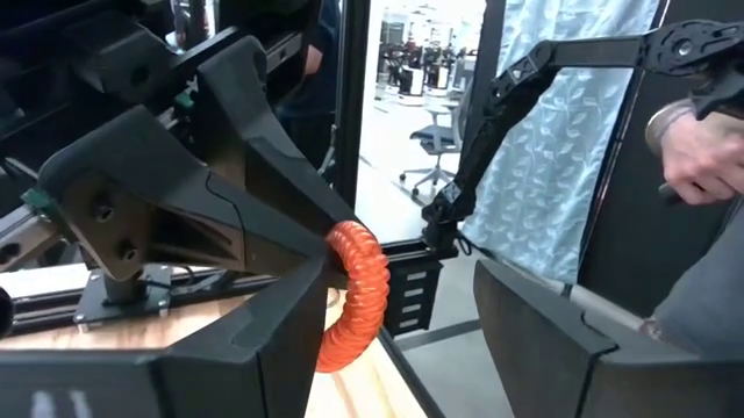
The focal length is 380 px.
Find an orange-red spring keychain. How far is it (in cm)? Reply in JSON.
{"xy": [350, 336], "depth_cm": 11.4}
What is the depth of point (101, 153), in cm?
9.3
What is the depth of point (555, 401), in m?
0.070
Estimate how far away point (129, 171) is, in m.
0.097
